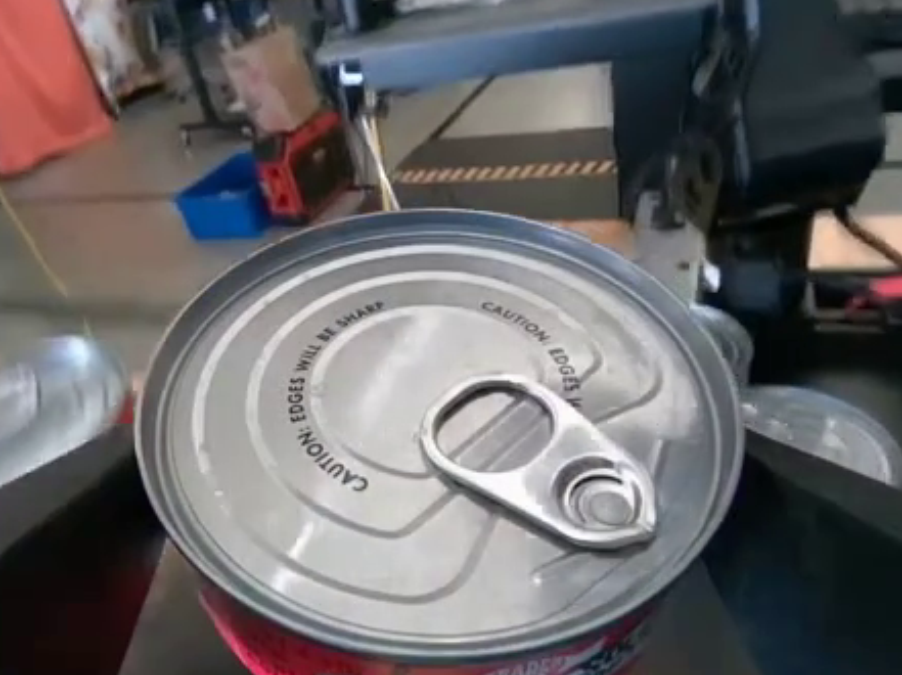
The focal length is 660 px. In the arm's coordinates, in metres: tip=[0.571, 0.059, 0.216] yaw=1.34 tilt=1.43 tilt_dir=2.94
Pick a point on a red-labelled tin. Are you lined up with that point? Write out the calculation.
Red-labelled tin: at (438, 430)
Where the gripper would land if lowered vertically: (429, 438)
Gap right in the picture: about 0.003 m
Gap up in the picture: about -0.011 m
Picture right, in the arm's axes = (cos(yaw), sin(yaw)) = (cos(1.34), sin(1.34)) = (0.229, 0.973)
Picture up, in the arm's axes = (-sin(yaw), cos(yaw)) = (-0.973, 0.229)
Move = gap right * picture right + gap up * picture up = 0.003 * (0.229, 0.973) + (-0.011) * (-0.973, 0.229) = (0.011, 0.000) m
Goal = tip + move = (0.571, 0.059) + (0.011, 0.000) = (0.582, 0.059) m
Length of the move = sqrt(0.011^2 + 0.000^2) = 0.011 m
Lined up (within 0.02 m)? 0.011 < 0.02, so yes
